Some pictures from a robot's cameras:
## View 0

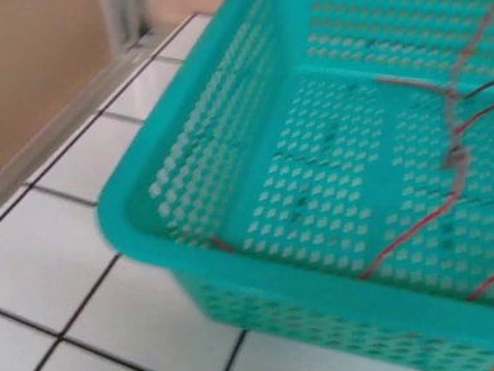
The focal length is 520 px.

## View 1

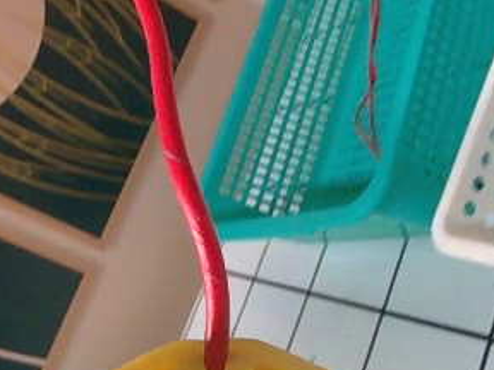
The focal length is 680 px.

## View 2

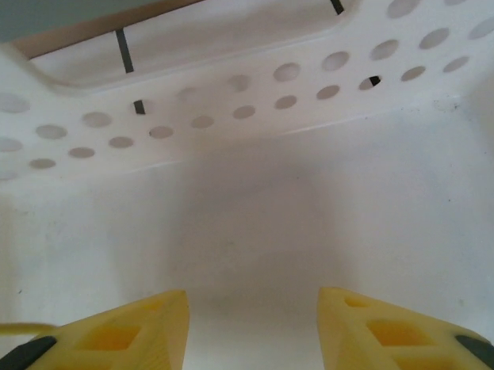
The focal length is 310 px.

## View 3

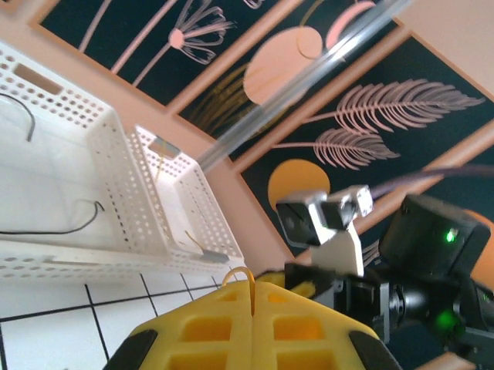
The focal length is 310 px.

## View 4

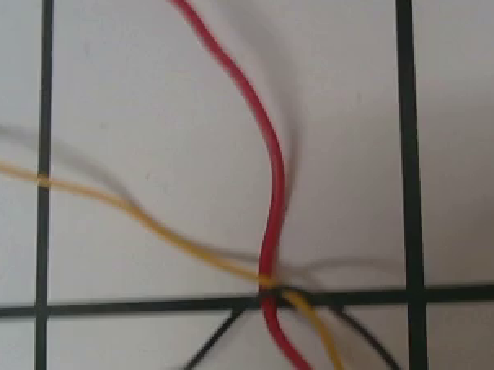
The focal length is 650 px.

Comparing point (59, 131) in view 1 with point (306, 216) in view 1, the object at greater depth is point (59, 131) in view 1.
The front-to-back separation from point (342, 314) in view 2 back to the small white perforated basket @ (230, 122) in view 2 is 3 cm.
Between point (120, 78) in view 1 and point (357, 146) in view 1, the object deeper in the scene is point (120, 78) in view 1.
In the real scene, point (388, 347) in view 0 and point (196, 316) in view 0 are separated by 11 cm, point to point.
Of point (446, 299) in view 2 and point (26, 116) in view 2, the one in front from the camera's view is point (26, 116) in view 2.
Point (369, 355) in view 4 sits 13 cm from the camera.
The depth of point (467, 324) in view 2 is 10 cm.
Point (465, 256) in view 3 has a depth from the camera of 25 cm.
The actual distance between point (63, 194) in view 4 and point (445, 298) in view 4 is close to 10 cm.
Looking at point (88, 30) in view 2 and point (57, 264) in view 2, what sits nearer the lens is point (57, 264) in view 2.
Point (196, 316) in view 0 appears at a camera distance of 31 cm.
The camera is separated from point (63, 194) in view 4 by 18 cm.
